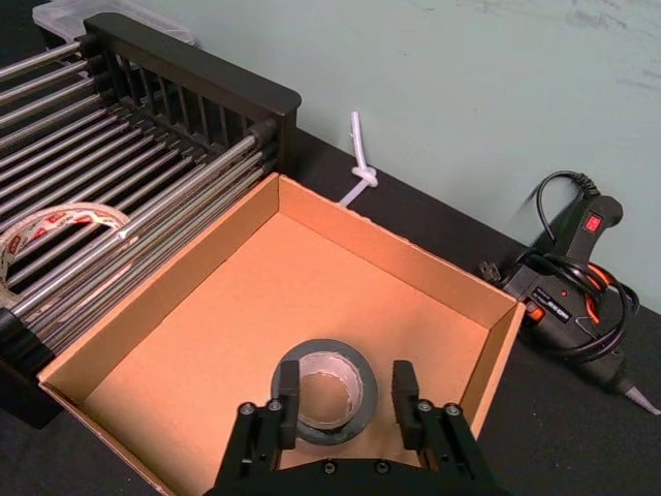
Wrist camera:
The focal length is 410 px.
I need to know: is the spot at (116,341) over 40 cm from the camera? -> no
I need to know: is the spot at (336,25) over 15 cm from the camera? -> yes
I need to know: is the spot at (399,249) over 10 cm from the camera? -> yes
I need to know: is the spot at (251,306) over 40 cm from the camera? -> no
